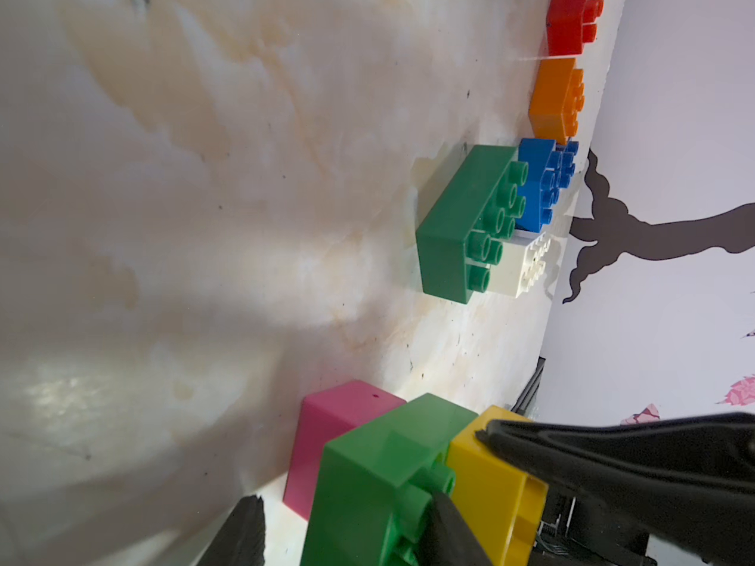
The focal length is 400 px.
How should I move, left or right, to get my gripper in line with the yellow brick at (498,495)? It's right for the yellow brick at (498,495).
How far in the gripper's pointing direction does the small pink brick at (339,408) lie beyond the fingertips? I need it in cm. It's 2.3 cm.
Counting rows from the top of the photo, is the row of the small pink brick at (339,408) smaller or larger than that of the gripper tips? The row number is smaller for the small pink brick at (339,408).
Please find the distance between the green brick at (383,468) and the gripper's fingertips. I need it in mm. I estimate 21 mm.
